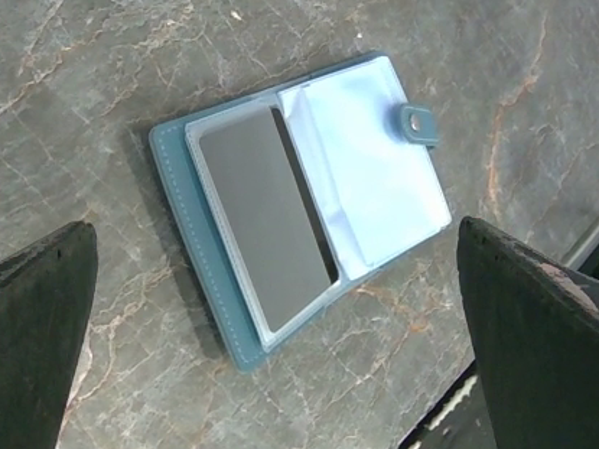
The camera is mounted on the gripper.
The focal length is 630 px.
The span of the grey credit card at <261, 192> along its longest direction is 87 millimeters.
